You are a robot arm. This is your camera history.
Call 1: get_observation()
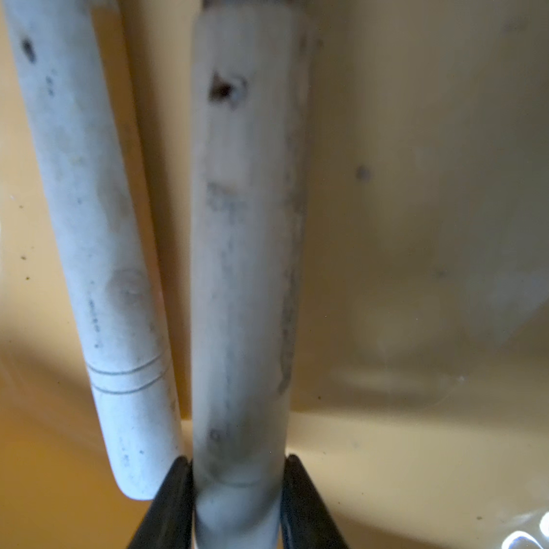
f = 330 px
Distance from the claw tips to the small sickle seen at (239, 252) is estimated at 68 mm.
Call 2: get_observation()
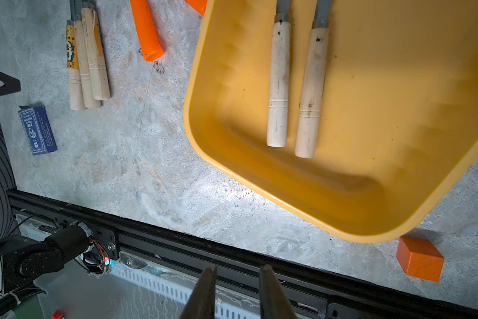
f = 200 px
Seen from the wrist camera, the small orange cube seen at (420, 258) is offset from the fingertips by 200 mm right.
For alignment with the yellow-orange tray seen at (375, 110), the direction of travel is right.
